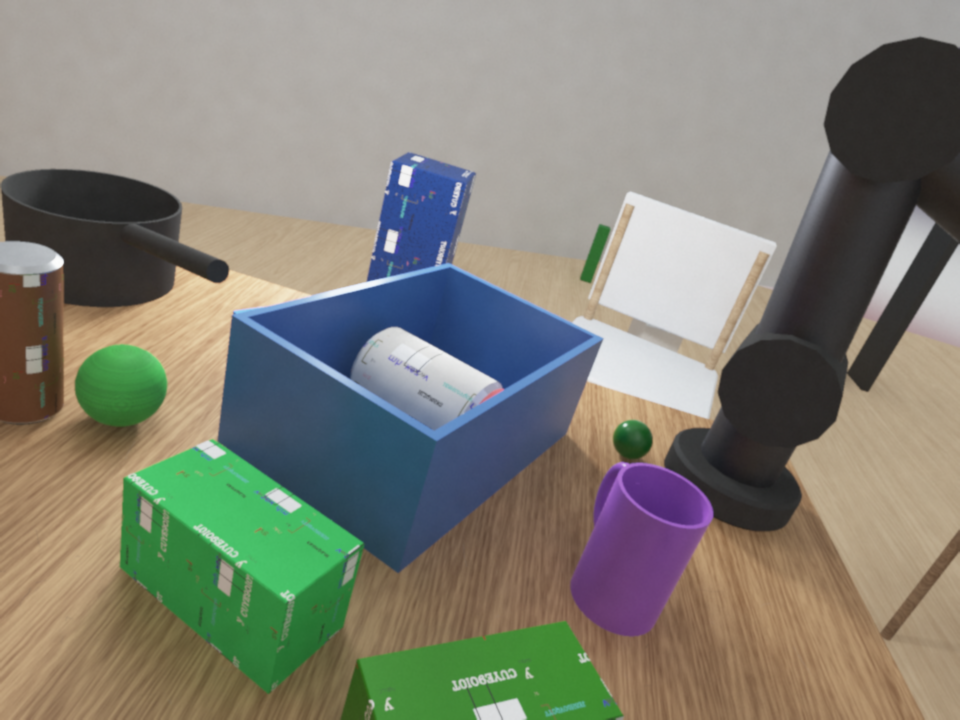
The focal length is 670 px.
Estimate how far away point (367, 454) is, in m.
0.47
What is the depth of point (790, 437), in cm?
61.6
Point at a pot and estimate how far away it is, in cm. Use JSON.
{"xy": [104, 247], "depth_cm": 67.4}
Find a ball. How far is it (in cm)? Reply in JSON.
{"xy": [121, 385], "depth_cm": 51.2}
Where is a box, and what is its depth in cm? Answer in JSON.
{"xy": [238, 559], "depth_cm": 36.5}
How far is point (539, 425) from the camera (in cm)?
62.7
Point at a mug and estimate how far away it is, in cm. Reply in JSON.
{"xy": [638, 546], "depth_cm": 46.1}
